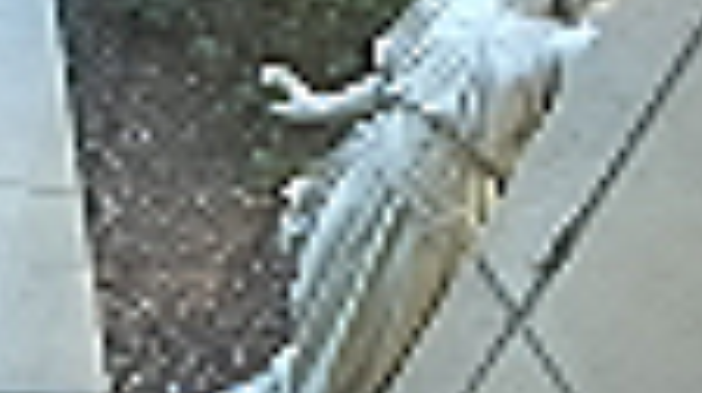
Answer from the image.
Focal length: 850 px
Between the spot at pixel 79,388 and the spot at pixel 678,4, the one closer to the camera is the spot at pixel 678,4.
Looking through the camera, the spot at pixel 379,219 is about 1.1 meters away.
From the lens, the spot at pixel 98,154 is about 2.4 meters away.
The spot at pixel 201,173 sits 2.5 meters from the camera.
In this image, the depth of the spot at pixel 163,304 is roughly 2.0 meters.
